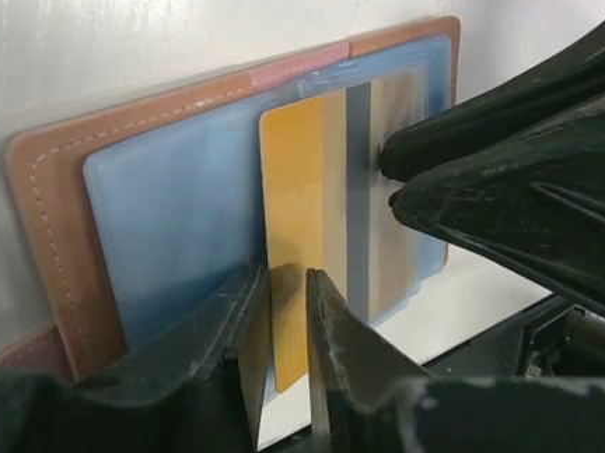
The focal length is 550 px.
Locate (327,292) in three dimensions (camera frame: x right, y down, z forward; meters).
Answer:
(0.005, 0.014, 0.118)

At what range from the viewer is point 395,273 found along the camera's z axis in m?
0.21

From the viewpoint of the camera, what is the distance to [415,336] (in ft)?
0.84

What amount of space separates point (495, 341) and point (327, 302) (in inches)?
10.55

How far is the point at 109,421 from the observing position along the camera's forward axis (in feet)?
0.14

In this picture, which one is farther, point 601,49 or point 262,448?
point 262,448

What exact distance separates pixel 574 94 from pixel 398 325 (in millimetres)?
119

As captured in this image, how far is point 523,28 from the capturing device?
9.76 inches

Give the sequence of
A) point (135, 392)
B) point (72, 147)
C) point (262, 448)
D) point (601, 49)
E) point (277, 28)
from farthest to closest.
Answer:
point (262, 448) > point (601, 49) > point (277, 28) > point (72, 147) > point (135, 392)

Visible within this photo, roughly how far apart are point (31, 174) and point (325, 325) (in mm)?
60

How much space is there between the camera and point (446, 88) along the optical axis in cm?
20.0

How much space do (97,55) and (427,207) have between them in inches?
3.62

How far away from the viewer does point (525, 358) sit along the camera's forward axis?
40.2 centimetres

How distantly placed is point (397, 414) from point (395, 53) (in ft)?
0.52

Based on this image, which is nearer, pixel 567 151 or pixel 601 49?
pixel 567 151

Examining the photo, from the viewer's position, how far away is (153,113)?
0.12 metres

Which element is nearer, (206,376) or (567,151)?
(206,376)

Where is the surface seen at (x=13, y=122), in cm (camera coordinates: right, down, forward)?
(-5.2, -1.9, 9.7)

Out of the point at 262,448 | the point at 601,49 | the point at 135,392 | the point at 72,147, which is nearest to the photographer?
the point at 135,392

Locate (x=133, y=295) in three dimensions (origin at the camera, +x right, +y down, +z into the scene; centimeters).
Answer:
(-3.8, 1.6, 12.3)

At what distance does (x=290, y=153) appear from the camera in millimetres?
144

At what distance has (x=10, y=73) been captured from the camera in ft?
0.31
